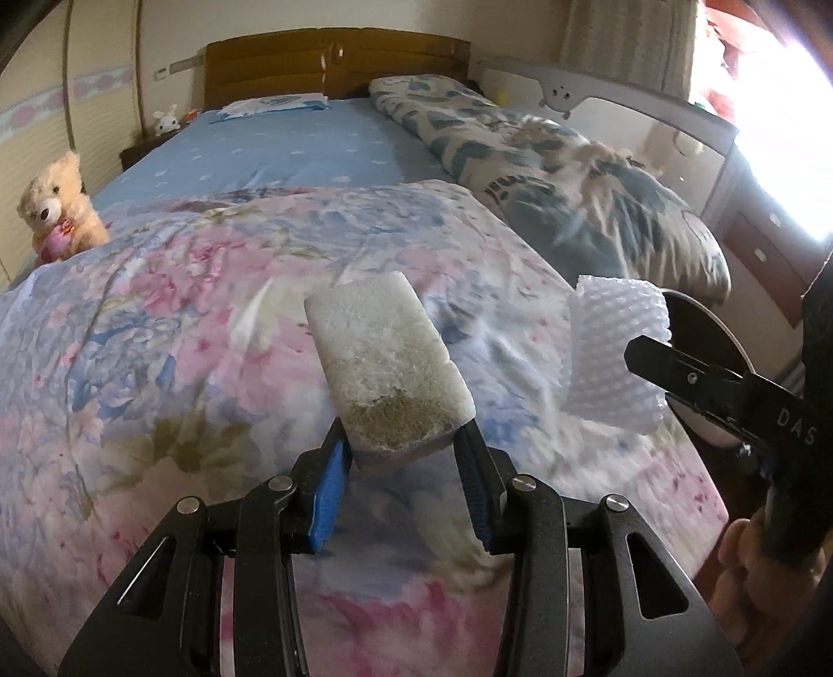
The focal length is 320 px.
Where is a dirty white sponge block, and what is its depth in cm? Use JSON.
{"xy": [386, 354], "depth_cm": 11.6}
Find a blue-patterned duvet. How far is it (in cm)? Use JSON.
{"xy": [573, 177], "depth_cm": 45.0}
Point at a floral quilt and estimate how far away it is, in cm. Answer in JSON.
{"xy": [209, 339], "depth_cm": 19.8}
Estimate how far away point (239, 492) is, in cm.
13.4
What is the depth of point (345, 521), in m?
0.133
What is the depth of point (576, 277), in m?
0.346
